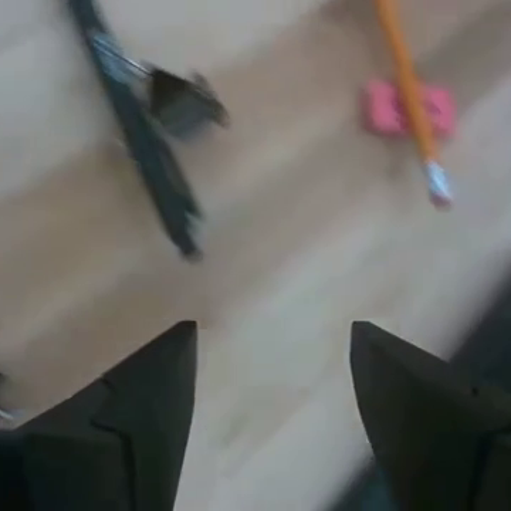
Does nudging the clip at column 185, row 100 toward the right edge of the picture mean closing in on the pink eraser at column 395, row 107 sideways? yes
If the arm slides the pink eraser at column 395, row 107 to the left in the image, does that move it away from or toward the clip at column 185, row 100? toward
